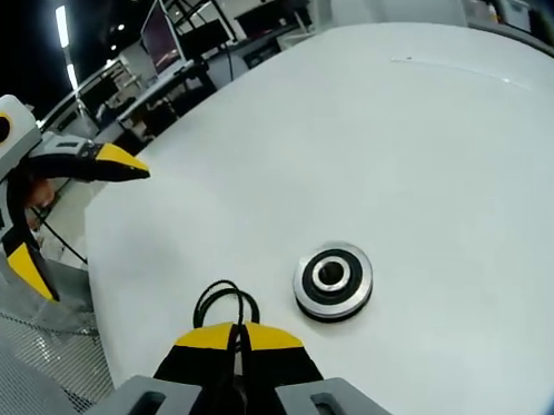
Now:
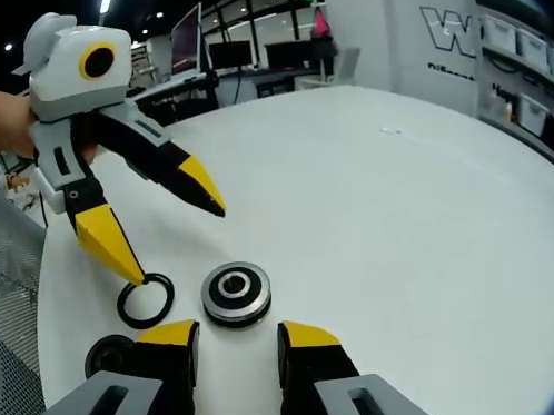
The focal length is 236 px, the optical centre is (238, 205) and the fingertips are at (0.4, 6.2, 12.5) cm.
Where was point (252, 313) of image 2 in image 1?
[356, 305]
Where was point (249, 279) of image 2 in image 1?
[348, 266]
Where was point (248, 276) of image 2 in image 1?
[346, 261]
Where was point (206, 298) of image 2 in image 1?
[299, 293]
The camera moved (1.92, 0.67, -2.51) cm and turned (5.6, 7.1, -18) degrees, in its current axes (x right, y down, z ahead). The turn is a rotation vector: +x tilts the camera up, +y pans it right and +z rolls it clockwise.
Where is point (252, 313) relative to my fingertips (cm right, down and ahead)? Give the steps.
Same point in image 1: (356, 305)
Lens distortion: too large to triangulate
Depth ~ 12.4 cm
Right of the camera ~ 0.8 cm
Down from the camera ~ 6.2 cm
From the fingertips = (right, down, depth) - fingertips = (0.8, 6.2, 12.4) - (0.4, 6.2, 12.5) = (0.4, 0.0, -0.1) cm
Would the fingertips close on that exact spot? yes
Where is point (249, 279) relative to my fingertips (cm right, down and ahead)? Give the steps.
Same point in image 1: (348, 266)
Lens distortion: too large to triangulate
Depth ~ 13.7 cm
Right of the camera ~ 0.7 cm
Down from the camera ~ 4.5 cm
From the fingertips = (right, down, depth) - fingertips = (0.7, 4.5, 13.7) - (0.4, 6.2, 12.5) = (0.3, -1.7, 1.2) cm
Would the fingertips close on that exact spot? maybe
